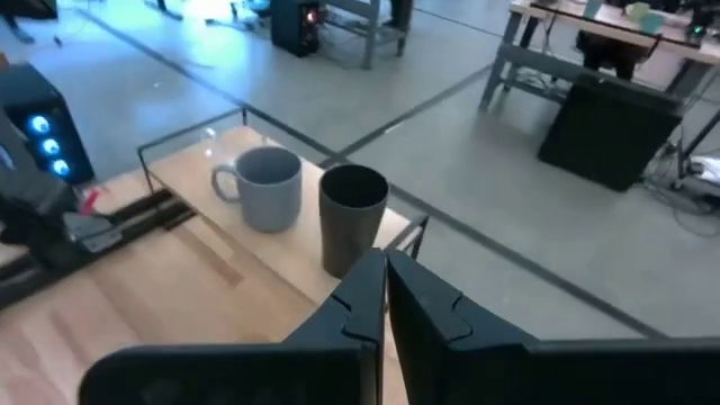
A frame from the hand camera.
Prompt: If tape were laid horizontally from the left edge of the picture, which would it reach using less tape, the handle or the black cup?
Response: The handle.

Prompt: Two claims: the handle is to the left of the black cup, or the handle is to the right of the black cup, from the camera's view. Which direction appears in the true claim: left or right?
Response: Left.

